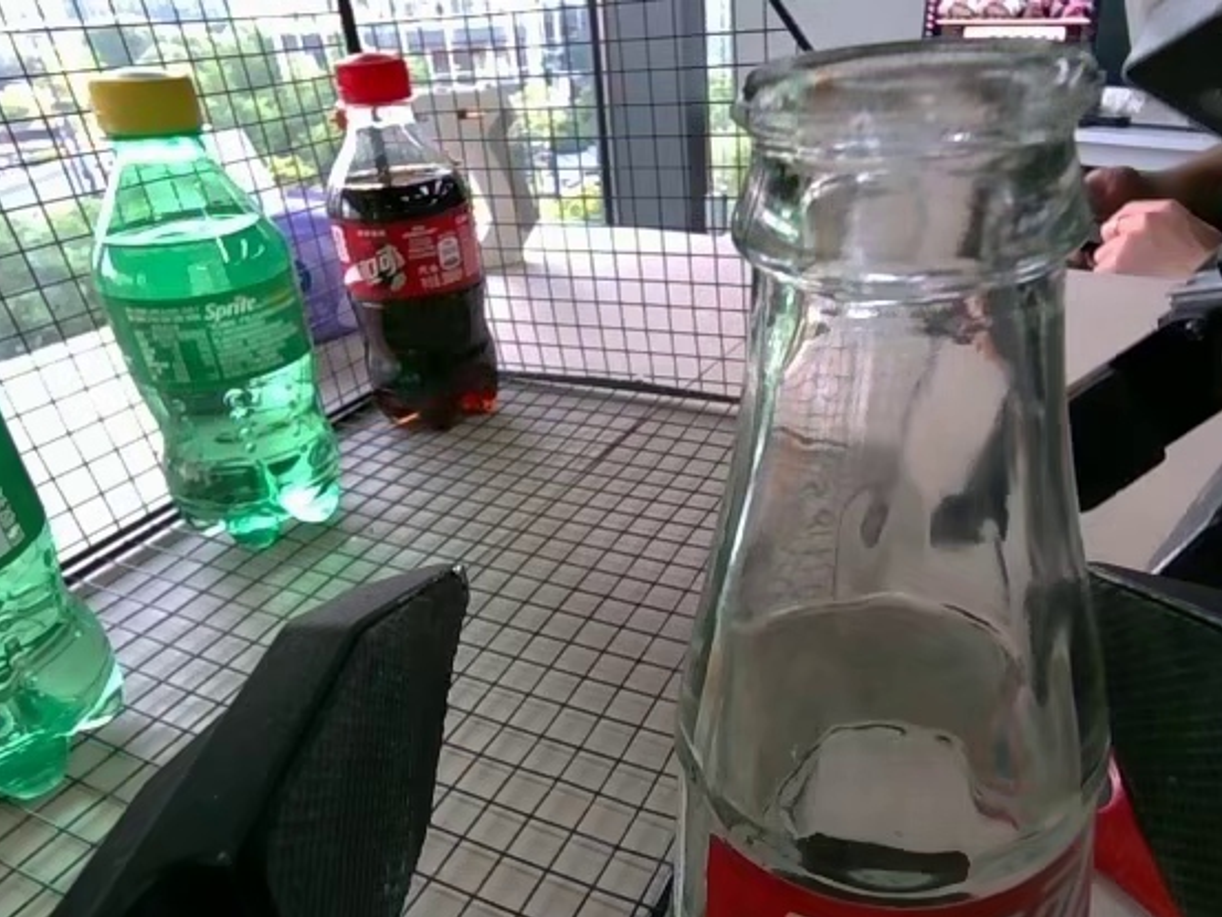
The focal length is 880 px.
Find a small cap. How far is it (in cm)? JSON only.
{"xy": [140, 100], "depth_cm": 26.6}
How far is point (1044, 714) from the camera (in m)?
0.090
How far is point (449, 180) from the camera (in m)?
0.367
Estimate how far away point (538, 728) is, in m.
0.246
